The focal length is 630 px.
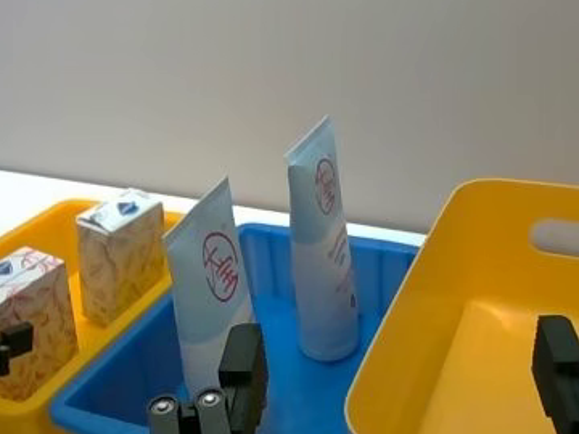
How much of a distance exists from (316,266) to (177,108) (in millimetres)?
331

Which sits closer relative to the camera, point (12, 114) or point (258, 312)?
point (258, 312)

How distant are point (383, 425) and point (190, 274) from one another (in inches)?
4.80

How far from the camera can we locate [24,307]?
0.397 m

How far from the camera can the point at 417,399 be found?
0.384 m

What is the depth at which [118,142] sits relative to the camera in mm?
738

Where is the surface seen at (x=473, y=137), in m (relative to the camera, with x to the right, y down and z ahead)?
(0.162, -0.070, 0.545)

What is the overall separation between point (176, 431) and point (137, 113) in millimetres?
596

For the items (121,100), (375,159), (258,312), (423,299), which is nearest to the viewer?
(423,299)

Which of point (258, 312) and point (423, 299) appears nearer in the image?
point (423, 299)

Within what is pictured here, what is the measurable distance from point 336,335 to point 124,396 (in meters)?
0.142

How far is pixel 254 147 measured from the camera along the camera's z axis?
0.662 m

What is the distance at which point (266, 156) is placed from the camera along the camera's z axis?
661 mm

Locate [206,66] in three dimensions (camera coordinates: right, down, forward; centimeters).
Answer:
(-7.8, -14.5, 64.2)

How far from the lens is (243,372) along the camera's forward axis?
16.3 cm

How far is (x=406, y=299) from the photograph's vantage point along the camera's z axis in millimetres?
340

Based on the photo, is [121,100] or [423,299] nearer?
[423,299]

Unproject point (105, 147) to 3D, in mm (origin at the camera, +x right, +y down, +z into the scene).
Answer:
(-204, -77, 750)

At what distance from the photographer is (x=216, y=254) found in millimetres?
323

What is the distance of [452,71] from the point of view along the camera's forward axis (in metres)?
0.527

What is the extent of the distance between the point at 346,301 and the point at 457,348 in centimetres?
8.9

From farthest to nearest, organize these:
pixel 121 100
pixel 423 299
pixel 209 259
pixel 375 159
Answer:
pixel 121 100 → pixel 375 159 → pixel 423 299 → pixel 209 259

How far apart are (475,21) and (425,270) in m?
0.233
